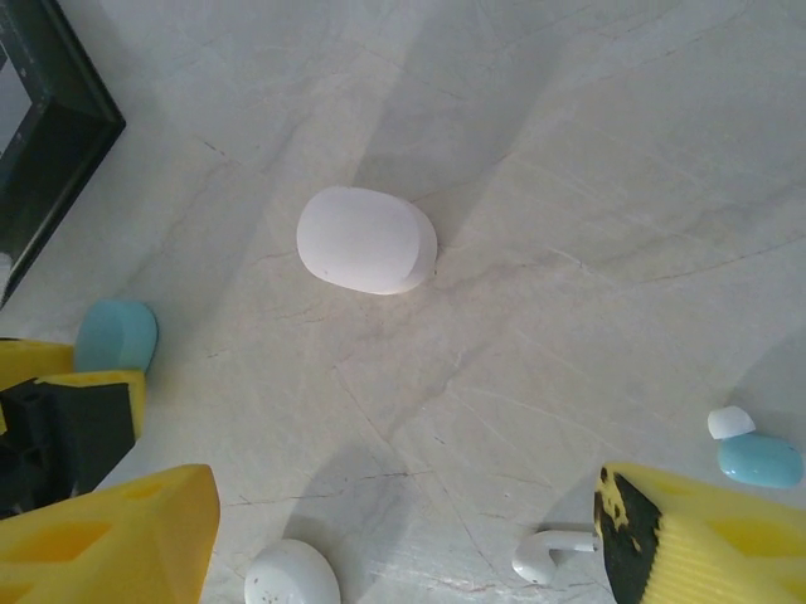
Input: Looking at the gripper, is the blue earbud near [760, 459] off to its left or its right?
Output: Right.
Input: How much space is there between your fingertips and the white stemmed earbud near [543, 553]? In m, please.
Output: 0.120 m.
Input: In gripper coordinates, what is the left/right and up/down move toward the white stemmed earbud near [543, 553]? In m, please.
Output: 0.053 m to the right, 0.092 m down.
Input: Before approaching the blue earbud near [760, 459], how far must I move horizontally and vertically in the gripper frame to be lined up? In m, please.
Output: 0.108 m to the right, 0.035 m down.
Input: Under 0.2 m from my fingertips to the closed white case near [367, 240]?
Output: Yep.
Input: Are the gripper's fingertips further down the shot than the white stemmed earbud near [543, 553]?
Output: Nope.
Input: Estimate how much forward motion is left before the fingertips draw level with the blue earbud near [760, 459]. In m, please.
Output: 0.045 m.
